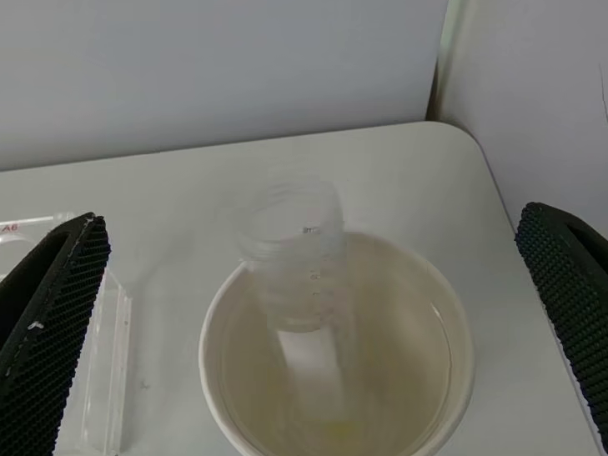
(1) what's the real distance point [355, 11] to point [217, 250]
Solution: Approximately 14.4 centimeters.
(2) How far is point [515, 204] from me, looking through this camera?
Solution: It's roughly 27.3 centimeters from the lens.
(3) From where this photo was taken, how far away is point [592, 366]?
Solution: Roughly 9.9 centimeters.
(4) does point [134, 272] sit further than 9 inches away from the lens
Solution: yes
